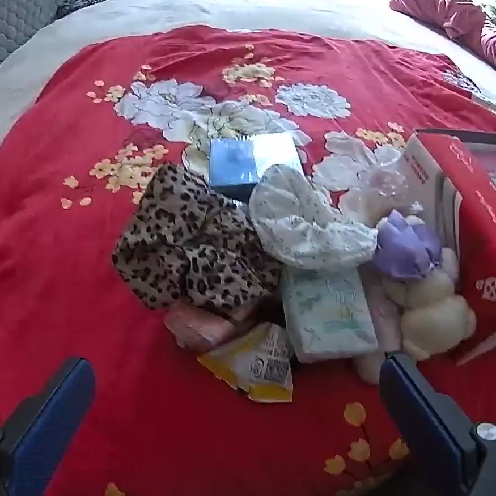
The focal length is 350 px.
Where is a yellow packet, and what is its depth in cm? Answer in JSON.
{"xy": [254, 364], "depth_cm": 21.3}
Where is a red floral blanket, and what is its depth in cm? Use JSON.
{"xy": [27, 291], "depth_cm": 25.3}
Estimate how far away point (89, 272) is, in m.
0.270
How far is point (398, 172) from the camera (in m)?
0.284
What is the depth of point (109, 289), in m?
0.262
